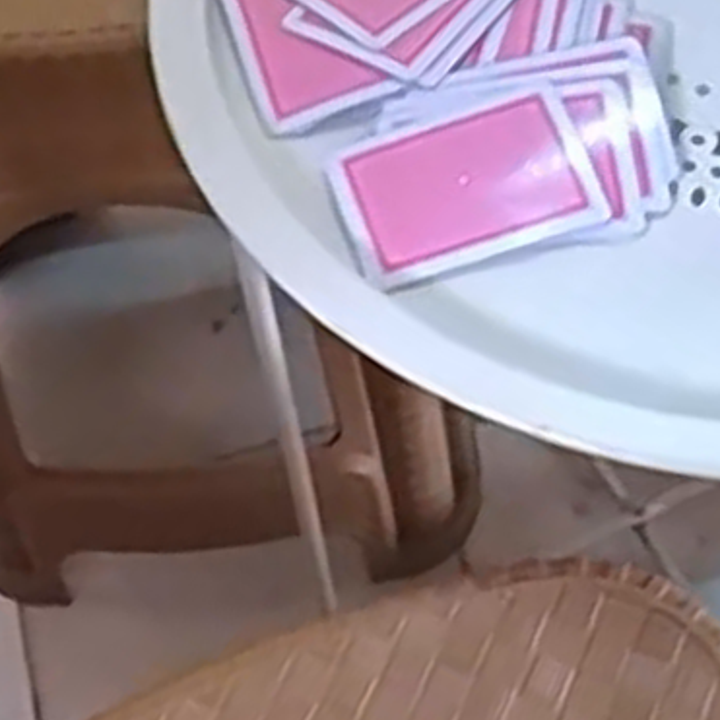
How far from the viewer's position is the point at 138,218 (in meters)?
1.092

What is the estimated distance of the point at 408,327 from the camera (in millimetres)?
433

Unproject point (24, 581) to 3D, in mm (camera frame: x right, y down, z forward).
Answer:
(-226, 149, 936)

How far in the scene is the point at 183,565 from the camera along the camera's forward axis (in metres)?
0.925

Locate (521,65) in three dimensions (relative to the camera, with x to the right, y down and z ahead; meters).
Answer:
(0.057, -0.105, 0.495)

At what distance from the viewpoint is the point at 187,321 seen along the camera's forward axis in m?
1.075

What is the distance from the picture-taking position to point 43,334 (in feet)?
3.597

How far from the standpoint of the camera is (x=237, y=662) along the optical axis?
0.438 meters

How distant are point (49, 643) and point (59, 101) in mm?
460

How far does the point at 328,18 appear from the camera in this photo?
0.519m

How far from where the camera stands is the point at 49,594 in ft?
3.062

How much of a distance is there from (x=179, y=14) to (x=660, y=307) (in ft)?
0.708

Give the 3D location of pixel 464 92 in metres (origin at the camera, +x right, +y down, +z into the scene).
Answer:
(0.037, -0.095, 0.493)

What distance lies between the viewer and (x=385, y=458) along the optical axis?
33.69 inches

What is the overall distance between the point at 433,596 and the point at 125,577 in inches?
20.60
